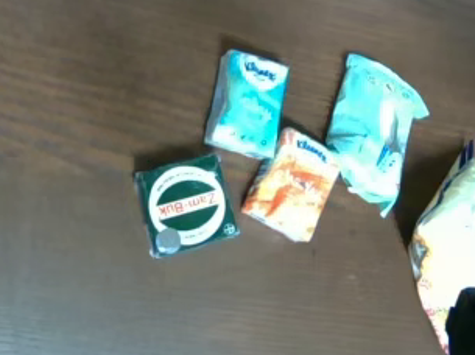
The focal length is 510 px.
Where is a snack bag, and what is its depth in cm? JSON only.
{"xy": [295, 179], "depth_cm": 37.8}
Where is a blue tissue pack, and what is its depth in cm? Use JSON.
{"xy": [246, 109], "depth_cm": 37.6}
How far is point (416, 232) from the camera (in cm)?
39.0
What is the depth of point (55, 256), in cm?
36.0
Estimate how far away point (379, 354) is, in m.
0.40
